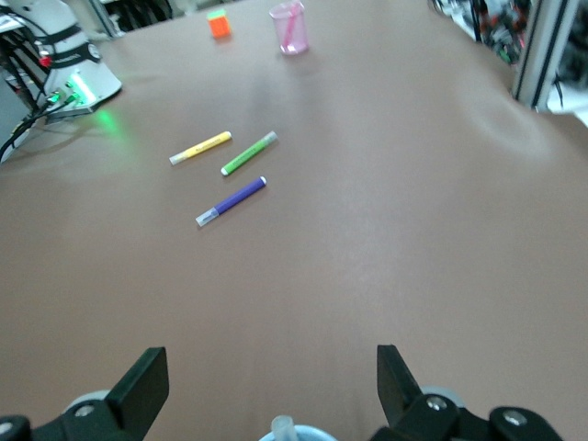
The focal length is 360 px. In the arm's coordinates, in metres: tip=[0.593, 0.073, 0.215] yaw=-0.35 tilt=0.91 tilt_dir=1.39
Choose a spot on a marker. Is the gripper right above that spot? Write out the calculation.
Marker: at (258, 184)
Spot straight below the gripper: below the picture
Error right in the picture ≈ -0.091 m
Error up in the picture ≈ 0.389 m
Picture right, in the arm's axes = (cos(yaw), sin(yaw)) = (cos(-0.35), sin(-0.35)) = (0.939, -0.343)
Picture up, in the arm's axes = (-sin(yaw), cos(yaw)) = (0.343, 0.939)
Move = error right × picture right + error up × picture up = -0.091 × (0.939, -0.343) + 0.389 × (0.343, 0.939) = (0.048, 0.396) m
New position = tip + move = (0.593, 0.073) + (0.048, 0.396) = (0.641, 0.469) m
Distance to move = √(0.048² + 0.396²) = 0.399 m
Lined up (within 0.02 m)? 0.399 ≥ 0.02, so no
